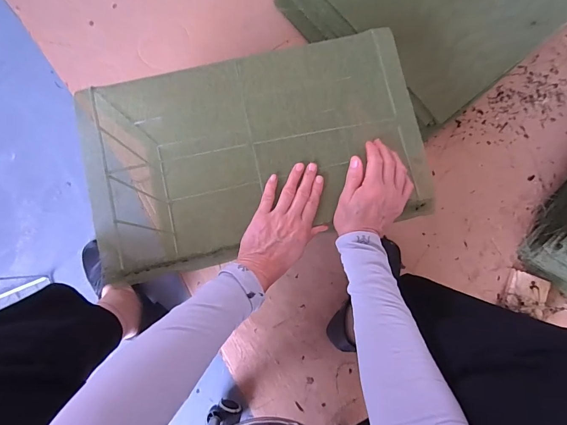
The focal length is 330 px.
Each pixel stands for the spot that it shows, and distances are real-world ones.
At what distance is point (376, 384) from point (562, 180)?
27.21 inches

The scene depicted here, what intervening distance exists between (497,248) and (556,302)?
0.16m

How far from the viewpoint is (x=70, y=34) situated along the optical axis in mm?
761

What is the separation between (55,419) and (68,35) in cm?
83.0

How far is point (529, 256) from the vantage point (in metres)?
0.69

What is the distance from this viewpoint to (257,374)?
67.2 centimetres

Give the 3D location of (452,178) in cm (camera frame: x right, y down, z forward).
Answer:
(37.4, -7.6, 73.3)

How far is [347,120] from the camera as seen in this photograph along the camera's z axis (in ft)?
1.54

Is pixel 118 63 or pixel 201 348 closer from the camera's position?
pixel 201 348

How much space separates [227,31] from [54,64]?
0.40m

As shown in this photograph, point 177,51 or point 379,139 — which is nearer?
point 379,139

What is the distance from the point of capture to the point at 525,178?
2.403ft

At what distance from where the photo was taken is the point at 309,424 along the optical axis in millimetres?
660

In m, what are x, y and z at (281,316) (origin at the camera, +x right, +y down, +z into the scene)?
(-0.003, 0.218, 0.691)

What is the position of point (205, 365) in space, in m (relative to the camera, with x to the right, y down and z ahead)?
(-0.078, 0.153, 0.332)

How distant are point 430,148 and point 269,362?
1.891ft

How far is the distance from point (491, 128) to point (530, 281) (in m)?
0.34

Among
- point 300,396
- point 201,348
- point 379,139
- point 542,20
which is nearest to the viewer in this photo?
point 201,348

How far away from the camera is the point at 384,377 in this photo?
0.33 meters

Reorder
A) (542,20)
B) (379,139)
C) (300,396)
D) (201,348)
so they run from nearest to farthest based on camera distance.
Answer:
1. (201,348)
2. (379,139)
3. (300,396)
4. (542,20)

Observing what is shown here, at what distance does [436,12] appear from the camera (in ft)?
2.29

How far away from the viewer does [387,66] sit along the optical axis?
475 mm
